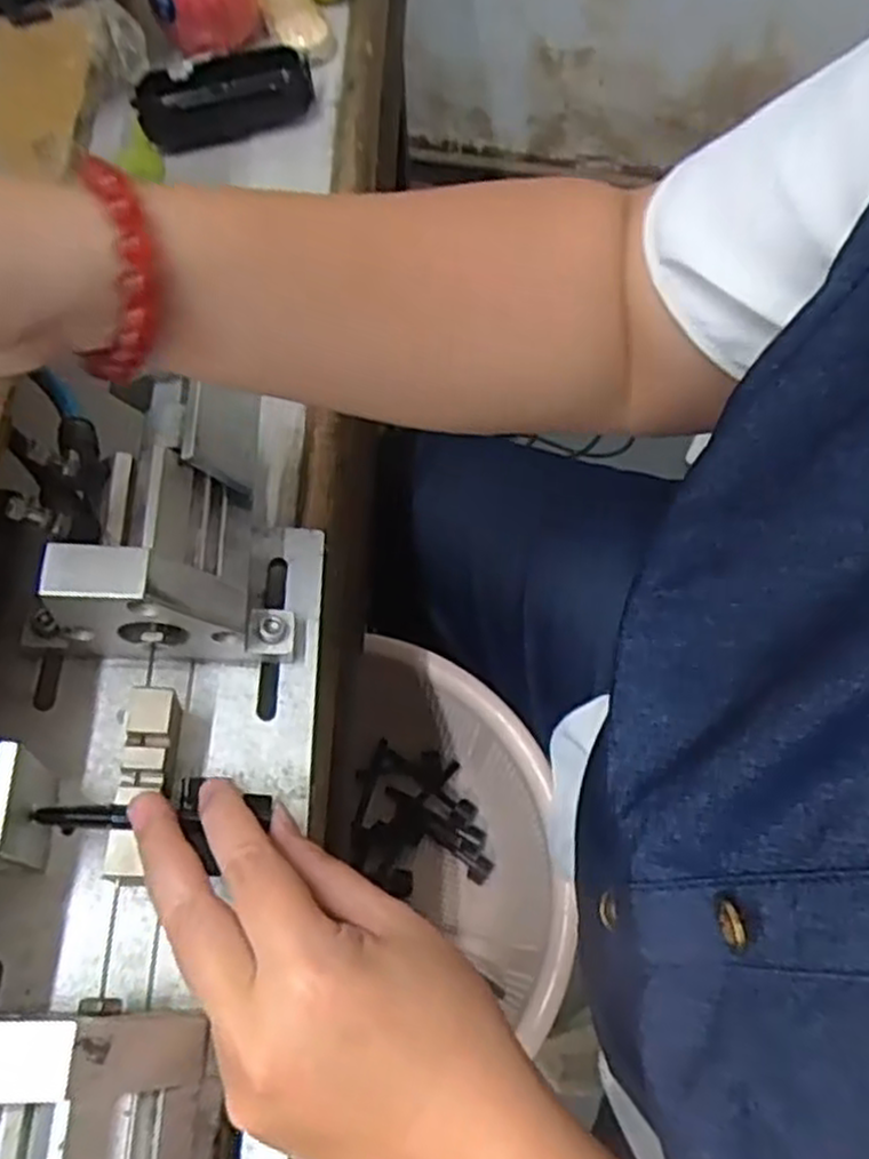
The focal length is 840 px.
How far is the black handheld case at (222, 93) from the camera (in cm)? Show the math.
Edges: (137, 119), (312, 81)
Physical size ≈ 11.4 cm
Size in pixels = √((312 - 137)² + (119 - 81)²) = 179 px
Distance from the camera = focal length × physical size / size in pixels = 840 × 11.4 / 179 = 53.5 cm
